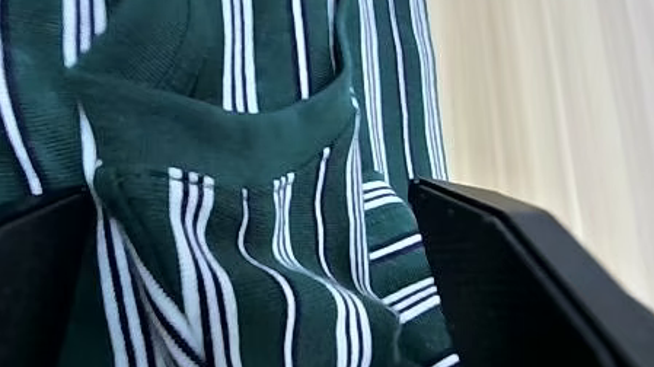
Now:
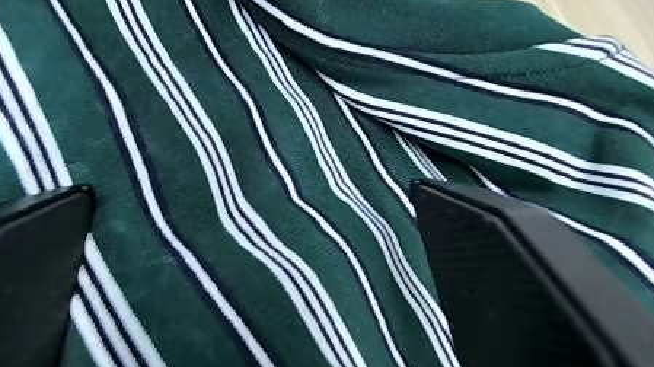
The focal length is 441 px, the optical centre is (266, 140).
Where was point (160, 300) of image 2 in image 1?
moved
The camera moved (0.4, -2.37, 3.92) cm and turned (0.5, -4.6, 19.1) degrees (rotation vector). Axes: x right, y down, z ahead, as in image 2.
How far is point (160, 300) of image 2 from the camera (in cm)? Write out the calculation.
Same point in image 1: it moved, so can't triangulate
Depth ≈ 8.7 cm
